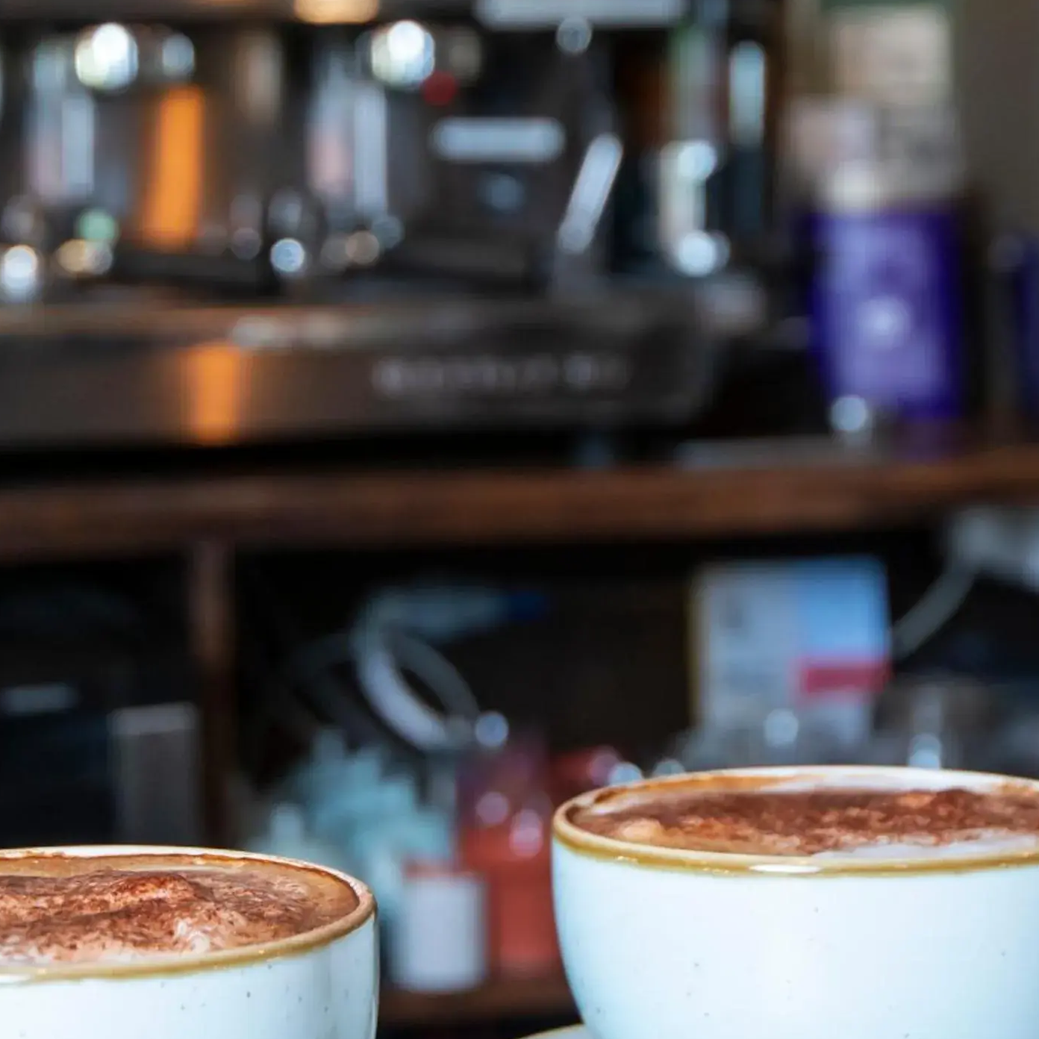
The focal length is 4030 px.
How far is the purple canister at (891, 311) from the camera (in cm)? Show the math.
Edges: (870, 165), (875, 425)
True size ≈ 15.7 cm
Size in pixels = √((875 − 870)² + (425 − 165)²) = 260 px
Depth = focal length × true size / size in pixels = 4030 × 15.7 / 260 = 243.3 cm
